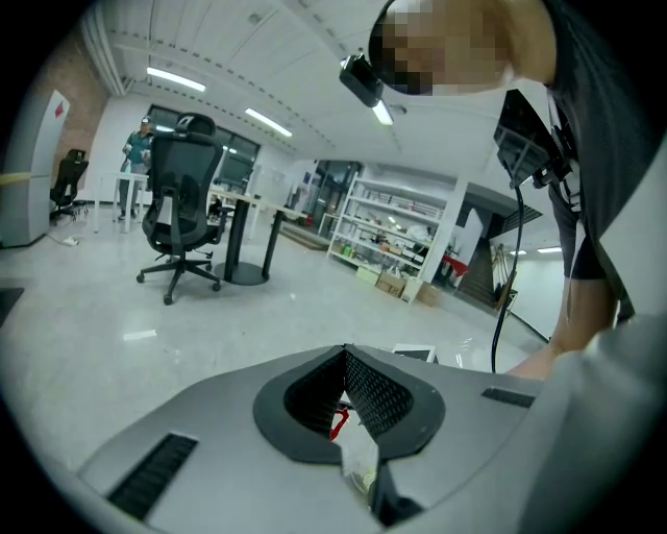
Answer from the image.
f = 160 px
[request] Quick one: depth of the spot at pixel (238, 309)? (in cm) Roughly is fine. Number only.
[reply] 98
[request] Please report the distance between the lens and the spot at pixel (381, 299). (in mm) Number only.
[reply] 2137
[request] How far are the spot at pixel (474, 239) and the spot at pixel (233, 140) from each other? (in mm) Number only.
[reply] 7758
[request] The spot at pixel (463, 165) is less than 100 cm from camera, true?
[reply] no
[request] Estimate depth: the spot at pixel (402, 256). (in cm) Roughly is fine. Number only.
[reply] 266
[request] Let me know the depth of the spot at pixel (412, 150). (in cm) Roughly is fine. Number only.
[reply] 280
